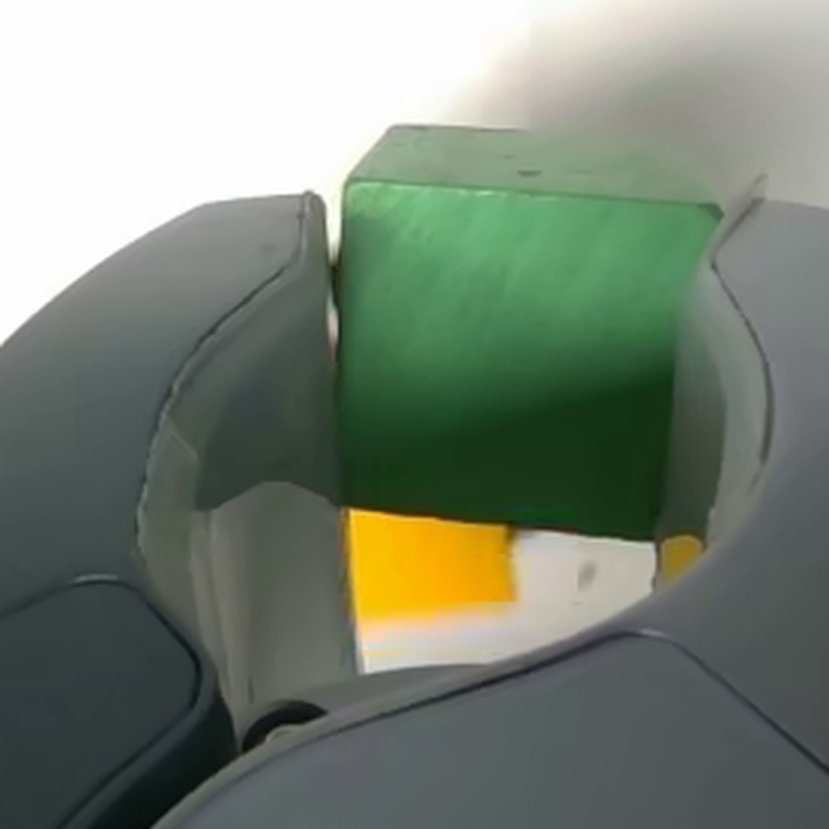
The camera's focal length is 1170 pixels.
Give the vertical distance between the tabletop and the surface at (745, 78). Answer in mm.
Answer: Its height is 0mm.
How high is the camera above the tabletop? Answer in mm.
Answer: The camera is at 311mm.
